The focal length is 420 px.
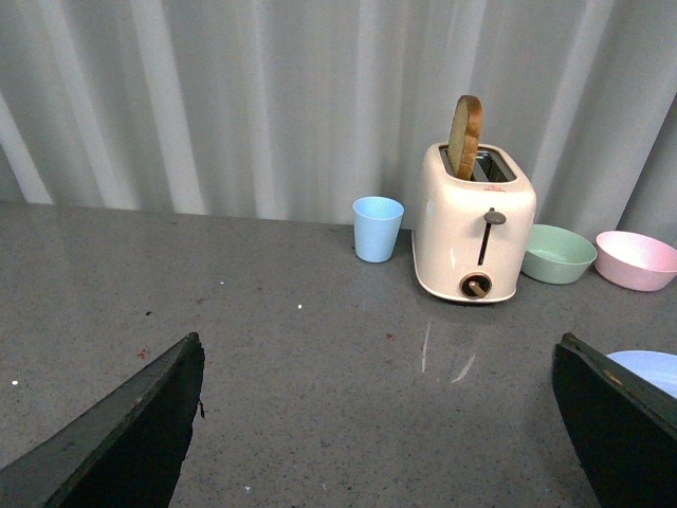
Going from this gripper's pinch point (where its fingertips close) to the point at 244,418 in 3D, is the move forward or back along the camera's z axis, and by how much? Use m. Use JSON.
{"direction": "forward", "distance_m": 0.307}

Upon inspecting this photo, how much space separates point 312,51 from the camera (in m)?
0.641

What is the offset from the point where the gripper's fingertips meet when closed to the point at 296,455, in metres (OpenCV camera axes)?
(-0.046, 0.154, 0.275)

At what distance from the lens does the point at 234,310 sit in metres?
0.552

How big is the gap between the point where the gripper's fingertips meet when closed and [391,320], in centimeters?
44.9

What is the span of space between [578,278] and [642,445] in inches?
25.27

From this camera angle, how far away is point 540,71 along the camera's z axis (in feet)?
2.026

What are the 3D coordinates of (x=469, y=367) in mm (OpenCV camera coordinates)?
(147, 121, 473)

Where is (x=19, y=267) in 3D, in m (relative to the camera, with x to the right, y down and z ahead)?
(-0.482, 0.010, 0.633)

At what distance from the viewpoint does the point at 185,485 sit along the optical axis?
0.352 metres

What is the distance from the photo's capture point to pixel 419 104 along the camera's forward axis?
2.198 feet

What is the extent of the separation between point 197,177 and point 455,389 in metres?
0.552

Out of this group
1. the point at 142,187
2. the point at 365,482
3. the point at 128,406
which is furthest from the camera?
the point at 142,187

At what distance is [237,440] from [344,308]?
225 mm

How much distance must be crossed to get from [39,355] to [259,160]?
1.383ft

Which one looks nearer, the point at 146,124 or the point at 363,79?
the point at 363,79

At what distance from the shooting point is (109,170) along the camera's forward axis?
0.747 metres

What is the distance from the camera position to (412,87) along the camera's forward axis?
663mm

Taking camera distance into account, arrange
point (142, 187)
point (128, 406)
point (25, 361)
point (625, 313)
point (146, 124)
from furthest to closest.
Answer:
1. point (142, 187)
2. point (146, 124)
3. point (625, 313)
4. point (25, 361)
5. point (128, 406)

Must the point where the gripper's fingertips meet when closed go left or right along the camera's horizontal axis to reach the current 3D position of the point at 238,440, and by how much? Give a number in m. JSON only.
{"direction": "left", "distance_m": 0.101}

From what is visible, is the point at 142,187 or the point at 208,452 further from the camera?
the point at 142,187

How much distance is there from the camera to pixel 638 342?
51.9cm

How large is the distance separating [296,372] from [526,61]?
55.4 cm

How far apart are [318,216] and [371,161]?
15.3cm

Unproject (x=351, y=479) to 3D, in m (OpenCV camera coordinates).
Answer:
(0.012, 0.187, 0.358)

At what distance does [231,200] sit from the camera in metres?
0.794

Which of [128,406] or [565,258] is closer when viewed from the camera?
[128,406]
